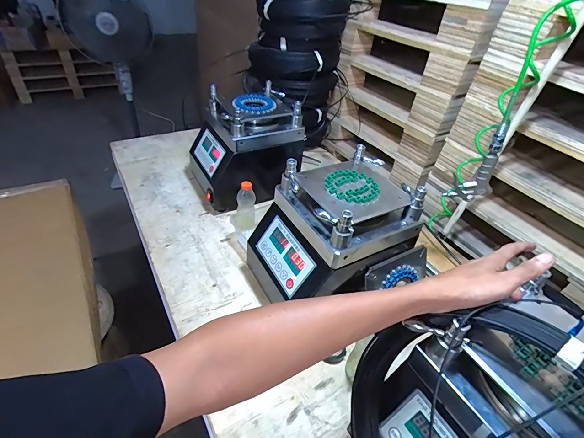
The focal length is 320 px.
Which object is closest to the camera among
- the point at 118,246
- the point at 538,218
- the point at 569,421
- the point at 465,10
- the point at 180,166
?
the point at 569,421

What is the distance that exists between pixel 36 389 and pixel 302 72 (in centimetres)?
110.1

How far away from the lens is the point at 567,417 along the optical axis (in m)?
0.321

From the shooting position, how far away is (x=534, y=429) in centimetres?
33.0

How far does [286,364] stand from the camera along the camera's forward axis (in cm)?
30.4

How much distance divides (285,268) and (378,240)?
7.32 inches

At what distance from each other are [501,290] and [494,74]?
70.8 centimetres

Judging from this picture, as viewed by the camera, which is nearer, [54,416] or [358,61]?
[54,416]

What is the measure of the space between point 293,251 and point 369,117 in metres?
0.982

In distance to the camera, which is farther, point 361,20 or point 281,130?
point 361,20

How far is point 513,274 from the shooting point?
358mm

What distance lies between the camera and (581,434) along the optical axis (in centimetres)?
30.7

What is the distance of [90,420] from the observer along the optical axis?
20.7 cm

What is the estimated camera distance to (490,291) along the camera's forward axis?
351mm

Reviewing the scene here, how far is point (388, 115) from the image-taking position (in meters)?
1.170

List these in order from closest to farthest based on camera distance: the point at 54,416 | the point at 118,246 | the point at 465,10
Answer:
the point at 54,416
the point at 465,10
the point at 118,246

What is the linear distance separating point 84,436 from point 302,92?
1121 millimetres

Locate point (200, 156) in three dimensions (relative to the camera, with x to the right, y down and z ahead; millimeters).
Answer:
(-277, -190, 967)

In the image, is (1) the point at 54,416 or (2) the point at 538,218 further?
(2) the point at 538,218

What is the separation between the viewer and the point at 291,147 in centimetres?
95.3

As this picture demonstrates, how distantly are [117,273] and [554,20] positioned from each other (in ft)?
6.204

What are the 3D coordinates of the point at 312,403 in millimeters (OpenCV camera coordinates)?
(36, 329, 568)

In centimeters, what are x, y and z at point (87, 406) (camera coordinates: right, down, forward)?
(-13.6, 12.4, 21.2)
